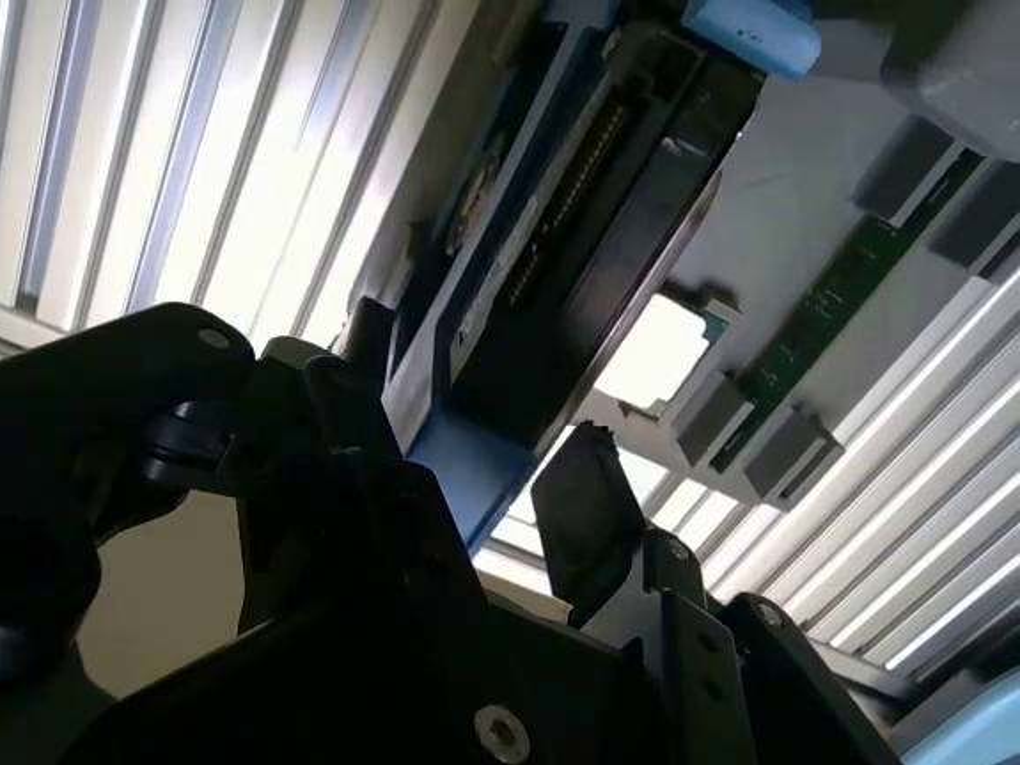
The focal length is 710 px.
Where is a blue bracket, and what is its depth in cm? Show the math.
Pixel: (774, 34)
Endpoints: (708, 39), (820, 39)
Apparent size = 820 − 708 = 112 px
True size ≈ 1.3 cm
Distance from the camera = focal length × true size / apparent size = 710 × 1.3 / 112 = 8.2 cm
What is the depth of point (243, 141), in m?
0.254
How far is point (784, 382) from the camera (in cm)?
26.4
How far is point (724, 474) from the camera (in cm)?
28.6
